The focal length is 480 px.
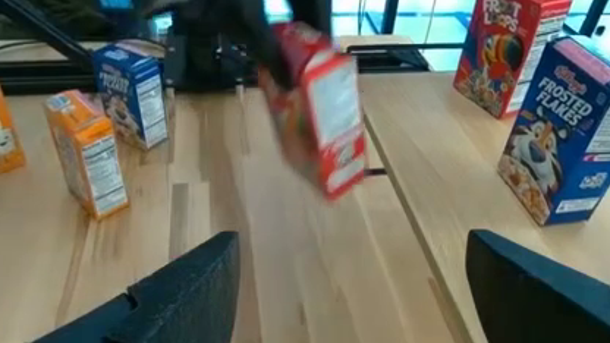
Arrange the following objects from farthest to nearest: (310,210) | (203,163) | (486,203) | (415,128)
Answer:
(203,163) → (310,210) → (415,128) → (486,203)

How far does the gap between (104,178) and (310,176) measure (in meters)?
0.268

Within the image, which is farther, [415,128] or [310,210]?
[310,210]

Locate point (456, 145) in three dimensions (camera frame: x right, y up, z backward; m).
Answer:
(0.141, 0.024, -0.438)

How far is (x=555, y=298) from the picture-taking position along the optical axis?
0.071 m

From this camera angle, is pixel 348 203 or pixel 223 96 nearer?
pixel 348 203

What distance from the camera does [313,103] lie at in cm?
31.3

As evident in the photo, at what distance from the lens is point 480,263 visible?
9.7 cm

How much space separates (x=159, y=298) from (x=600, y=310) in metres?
0.064

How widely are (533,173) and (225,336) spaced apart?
334mm

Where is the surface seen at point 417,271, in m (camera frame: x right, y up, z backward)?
(0.121, -0.108, -0.510)

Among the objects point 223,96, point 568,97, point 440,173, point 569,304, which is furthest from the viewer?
point 223,96

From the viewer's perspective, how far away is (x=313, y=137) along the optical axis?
1.071 feet

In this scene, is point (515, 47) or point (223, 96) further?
point (223, 96)

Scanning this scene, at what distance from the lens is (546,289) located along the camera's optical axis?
0.243 ft

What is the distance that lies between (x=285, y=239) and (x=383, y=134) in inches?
6.77

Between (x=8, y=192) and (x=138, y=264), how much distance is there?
0.203 metres

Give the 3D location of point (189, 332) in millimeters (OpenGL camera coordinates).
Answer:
(-18, -26, -76)

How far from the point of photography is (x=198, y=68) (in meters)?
0.751

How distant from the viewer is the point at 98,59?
0.585 metres

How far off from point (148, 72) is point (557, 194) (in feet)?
1.530

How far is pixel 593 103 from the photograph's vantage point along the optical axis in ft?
0.986

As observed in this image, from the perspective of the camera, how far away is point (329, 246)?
0.530 metres
